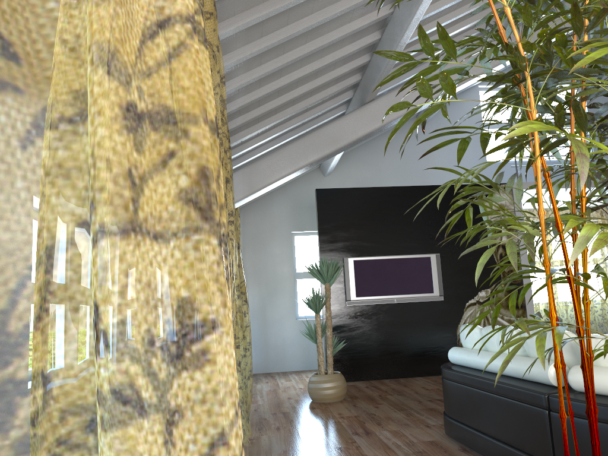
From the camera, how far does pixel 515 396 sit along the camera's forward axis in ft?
9.30

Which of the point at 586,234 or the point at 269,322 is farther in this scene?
the point at 269,322

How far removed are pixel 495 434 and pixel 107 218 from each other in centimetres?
851

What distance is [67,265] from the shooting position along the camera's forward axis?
12.4 meters

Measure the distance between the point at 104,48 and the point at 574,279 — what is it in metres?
11.0

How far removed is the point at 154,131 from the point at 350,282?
25.4 feet

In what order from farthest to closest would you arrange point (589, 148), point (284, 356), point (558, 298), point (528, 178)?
1. point (558, 298)
2. point (528, 178)
3. point (284, 356)
4. point (589, 148)

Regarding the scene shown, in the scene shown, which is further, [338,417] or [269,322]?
[269,322]

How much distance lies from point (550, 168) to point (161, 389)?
1125 cm

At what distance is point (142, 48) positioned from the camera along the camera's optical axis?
11.4m

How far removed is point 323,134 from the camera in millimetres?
5708

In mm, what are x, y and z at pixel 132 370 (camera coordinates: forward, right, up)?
(12034, -3929, -3250)

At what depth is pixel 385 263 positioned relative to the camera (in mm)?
7140

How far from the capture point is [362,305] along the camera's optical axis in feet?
23.2

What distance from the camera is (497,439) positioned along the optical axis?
304 centimetres

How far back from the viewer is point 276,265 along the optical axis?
872 cm

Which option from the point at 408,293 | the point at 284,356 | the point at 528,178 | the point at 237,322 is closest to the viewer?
the point at 408,293

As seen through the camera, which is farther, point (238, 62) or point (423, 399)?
point (423, 399)

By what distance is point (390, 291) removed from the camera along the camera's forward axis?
7088mm

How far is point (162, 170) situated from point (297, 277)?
5.66m

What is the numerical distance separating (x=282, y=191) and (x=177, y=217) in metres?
6.31

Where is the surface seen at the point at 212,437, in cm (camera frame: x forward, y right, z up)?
(1219, -211, -485)

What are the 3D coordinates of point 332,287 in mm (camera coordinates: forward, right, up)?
(7067, 379, -793)
